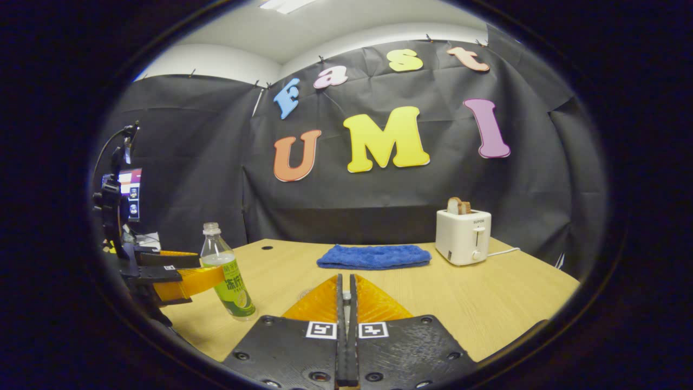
the spot at pixel (x=291, y=96) distance to camera:
918 mm
the spot at pixel (x=295, y=83) distance from viewpoint:
919 mm
closer one (the spot at pixel (x=474, y=124), the spot at pixel (x=382, y=79)):
the spot at pixel (x=474, y=124)
measured depth of the spot at pixel (x=328, y=188):
755 mm
the spot at pixel (x=301, y=206) depth from viewpoint:
791 mm
estimated 3D distance, the spot at pixel (x=291, y=96) to the spot at pixel (x=328, y=188):
790 mm
the spot at pixel (x=346, y=132) depth estimate:
747 mm
